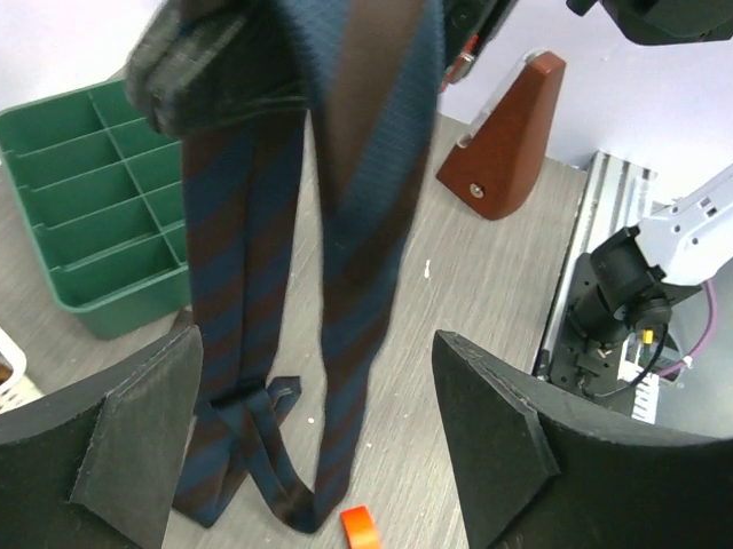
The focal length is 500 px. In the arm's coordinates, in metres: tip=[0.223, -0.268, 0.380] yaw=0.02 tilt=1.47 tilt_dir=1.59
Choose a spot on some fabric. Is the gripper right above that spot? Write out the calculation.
Fabric: at (361, 48)
Spot straight below the gripper: (295, 521)
Gap right in the picture ~ 0.004 m
Gap up in the picture ~ 0.015 m
Picture right, in the arm's axes = (cos(yaw), sin(yaw)) = (cos(0.02), sin(0.02)) = (1.000, 0.020)
Picture up, in the arm's axes = (-sin(yaw), cos(yaw)) = (-0.020, 1.000)
Move = gap right * picture right + gap up * picture up = 0.004 * (1.000, 0.020) + 0.015 * (-0.020, 1.000) = (0.004, 0.015) m
Target = tip + move = (0.223, -0.268) + (0.004, 0.015) = (0.227, -0.253) m
Length of the move = sqrt(0.004**2 + 0.015**2) = 0.016 m
Lined up (within 0.02 m)? 0.016 < 0.02, so yes
